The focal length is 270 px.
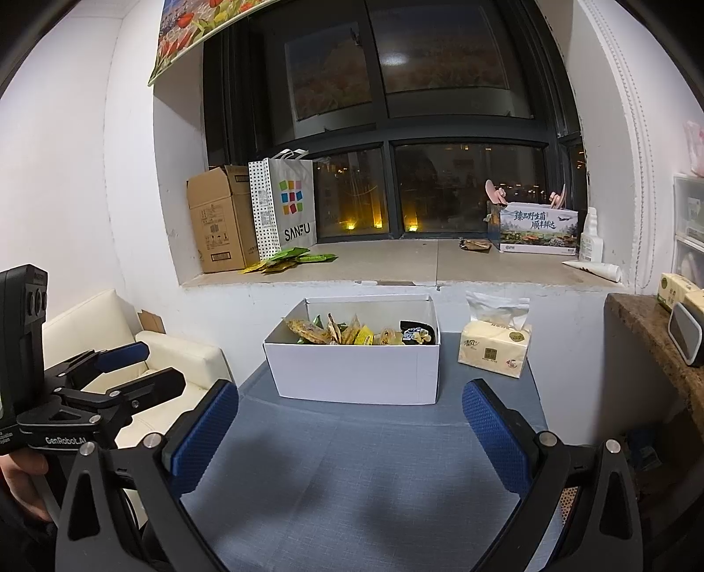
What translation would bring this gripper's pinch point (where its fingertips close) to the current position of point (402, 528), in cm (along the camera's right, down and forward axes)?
(6.3, 22.1, 9.7)

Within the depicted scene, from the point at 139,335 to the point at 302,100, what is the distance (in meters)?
1.46

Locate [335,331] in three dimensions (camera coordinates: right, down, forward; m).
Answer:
(-0.021, 0.052, 0.505)

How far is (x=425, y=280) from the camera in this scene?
607mm

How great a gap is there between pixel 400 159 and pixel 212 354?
1.07 meters

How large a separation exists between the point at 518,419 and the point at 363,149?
3.859 ft

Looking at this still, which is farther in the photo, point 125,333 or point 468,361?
point 125,333

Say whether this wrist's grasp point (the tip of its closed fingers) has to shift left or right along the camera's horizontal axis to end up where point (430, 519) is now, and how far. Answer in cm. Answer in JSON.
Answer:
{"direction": "right", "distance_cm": 9.7}

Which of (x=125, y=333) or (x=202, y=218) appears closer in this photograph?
(x=202, y=218)

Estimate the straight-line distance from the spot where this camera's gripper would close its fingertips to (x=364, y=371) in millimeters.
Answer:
289

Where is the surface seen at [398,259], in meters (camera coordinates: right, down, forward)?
(0.157, -0.134, 0.799)

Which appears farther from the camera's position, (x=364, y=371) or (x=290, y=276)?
(x=290, y=276)

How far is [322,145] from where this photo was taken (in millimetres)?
1038

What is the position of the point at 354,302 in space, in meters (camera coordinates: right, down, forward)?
(0.018, -0.003, 0.589)

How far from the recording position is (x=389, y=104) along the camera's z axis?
0.90 metres

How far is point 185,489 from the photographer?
0.197 feet

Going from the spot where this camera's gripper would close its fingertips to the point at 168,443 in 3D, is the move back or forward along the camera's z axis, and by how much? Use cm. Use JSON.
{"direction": "back", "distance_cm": 6.5}

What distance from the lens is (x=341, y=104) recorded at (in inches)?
39.98

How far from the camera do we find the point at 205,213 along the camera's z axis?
34.71 inches

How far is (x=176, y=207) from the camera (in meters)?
0.84

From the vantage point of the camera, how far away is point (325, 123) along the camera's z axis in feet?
3.54

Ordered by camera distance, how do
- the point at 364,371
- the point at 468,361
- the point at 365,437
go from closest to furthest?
the point at 365,437 → the point at 364,371 → the point at 468,361

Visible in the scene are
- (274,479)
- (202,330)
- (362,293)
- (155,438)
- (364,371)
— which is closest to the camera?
(155,438)

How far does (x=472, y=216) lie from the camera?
981 millimetres

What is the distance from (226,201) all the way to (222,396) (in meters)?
0.93

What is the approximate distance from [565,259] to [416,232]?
2.054ft

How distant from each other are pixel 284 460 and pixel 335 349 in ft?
0.61
